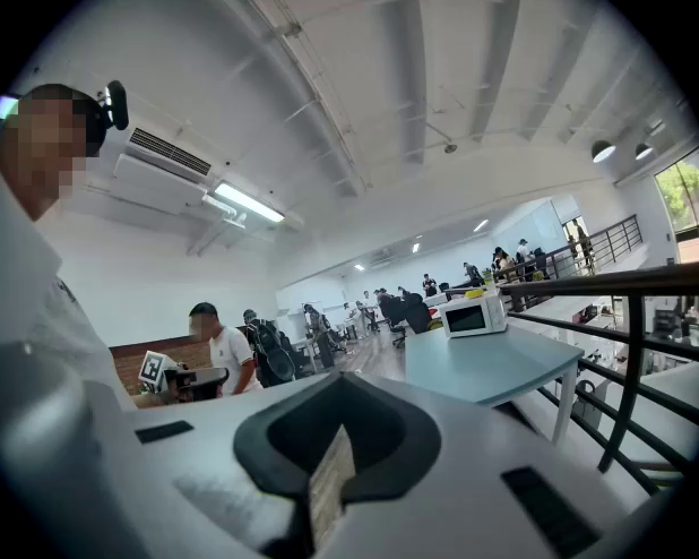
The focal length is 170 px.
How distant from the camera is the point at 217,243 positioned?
2808mm

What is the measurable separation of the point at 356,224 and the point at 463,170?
249.2cm

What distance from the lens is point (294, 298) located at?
4.40 m

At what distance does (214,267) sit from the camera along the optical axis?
8.626ft

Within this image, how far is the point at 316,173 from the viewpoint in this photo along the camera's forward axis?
2.53 m

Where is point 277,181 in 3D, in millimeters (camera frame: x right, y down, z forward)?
(-1123, -1545, 2360)

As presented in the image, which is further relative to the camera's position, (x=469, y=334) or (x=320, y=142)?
(x=320, y=142)

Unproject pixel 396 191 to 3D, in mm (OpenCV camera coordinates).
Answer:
(929, -1737, 3112)

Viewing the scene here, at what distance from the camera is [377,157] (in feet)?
8.79

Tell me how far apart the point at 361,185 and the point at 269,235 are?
227.0 cm

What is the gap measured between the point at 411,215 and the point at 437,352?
2673mm

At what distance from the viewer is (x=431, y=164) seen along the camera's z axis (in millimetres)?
2947

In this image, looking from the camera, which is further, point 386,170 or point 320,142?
point 386,170

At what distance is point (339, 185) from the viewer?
301.3cm

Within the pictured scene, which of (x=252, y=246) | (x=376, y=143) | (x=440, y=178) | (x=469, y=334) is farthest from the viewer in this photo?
(x=252, y=246)

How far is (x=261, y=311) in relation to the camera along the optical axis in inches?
130.59

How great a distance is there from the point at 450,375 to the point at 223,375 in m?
0.89

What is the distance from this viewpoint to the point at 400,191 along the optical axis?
3088 millimetres

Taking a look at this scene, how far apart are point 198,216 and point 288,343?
111.59 inches

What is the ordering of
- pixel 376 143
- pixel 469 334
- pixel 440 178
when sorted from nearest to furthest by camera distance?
1. pixel 469 334
2. pixel 376 143
3. pixel 440 178

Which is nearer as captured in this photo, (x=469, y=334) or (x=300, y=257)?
(x=469, y=334)

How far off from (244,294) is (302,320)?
173.4 cm

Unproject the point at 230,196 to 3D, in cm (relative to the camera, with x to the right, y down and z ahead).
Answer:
(-138.5, -97.7, 163.7)
